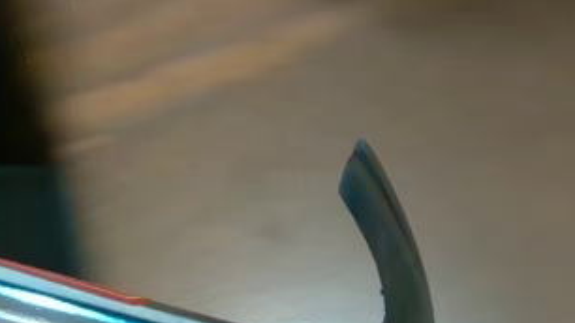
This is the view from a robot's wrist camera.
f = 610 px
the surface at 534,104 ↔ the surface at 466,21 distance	4 cm
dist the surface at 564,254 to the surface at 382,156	8 cm
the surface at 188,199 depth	27 cm
